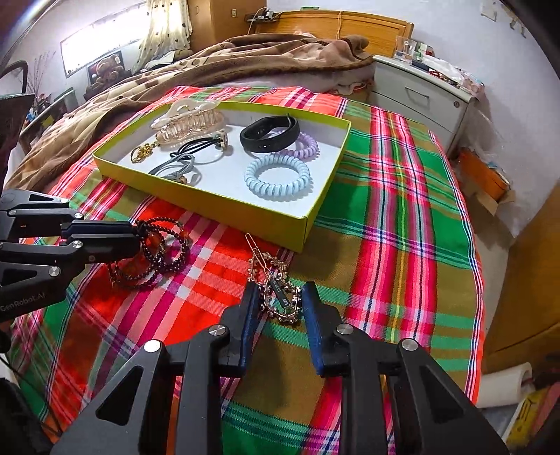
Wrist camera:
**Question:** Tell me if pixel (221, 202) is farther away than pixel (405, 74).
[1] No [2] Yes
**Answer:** [1] No

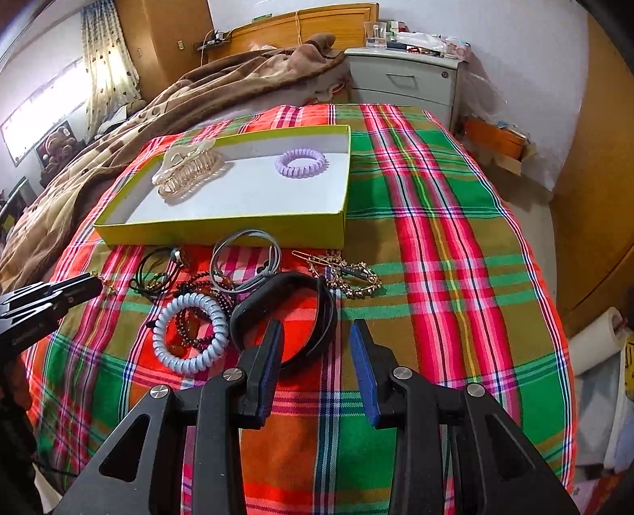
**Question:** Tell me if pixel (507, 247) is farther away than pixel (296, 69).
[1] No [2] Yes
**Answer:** [1] No

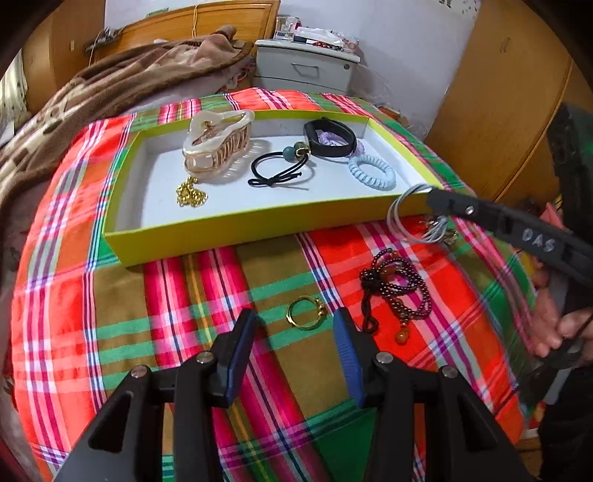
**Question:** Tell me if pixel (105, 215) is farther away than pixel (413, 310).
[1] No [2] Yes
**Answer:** [1] No

